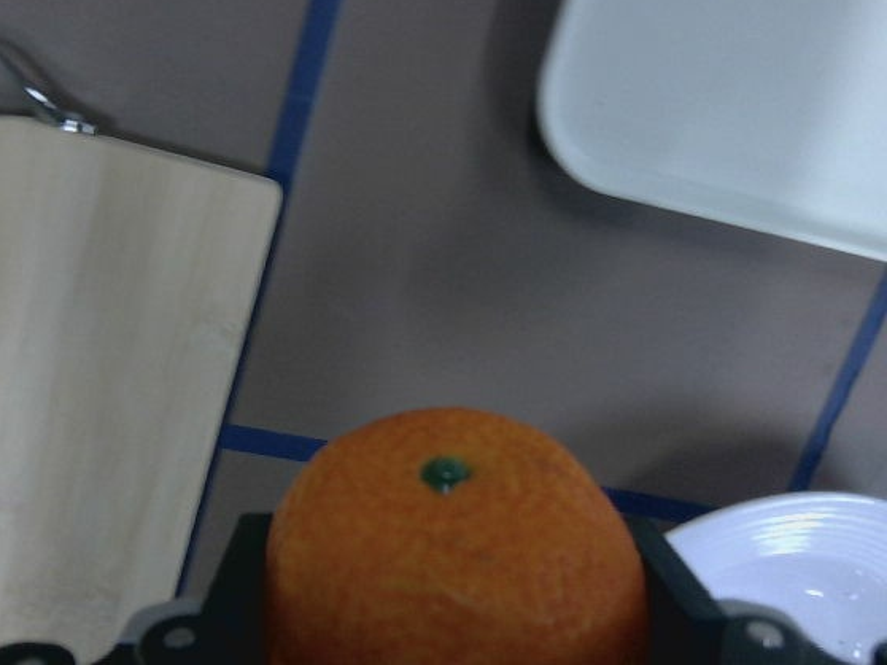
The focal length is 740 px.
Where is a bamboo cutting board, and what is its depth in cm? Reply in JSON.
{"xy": [65, 279], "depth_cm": 22.8}
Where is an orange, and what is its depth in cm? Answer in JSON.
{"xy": [444, 536], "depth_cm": 11.5}
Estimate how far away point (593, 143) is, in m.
0.250
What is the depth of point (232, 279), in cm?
23.9
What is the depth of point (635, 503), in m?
0.292
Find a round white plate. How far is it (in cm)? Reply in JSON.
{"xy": [803, 554], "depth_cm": 28.1}
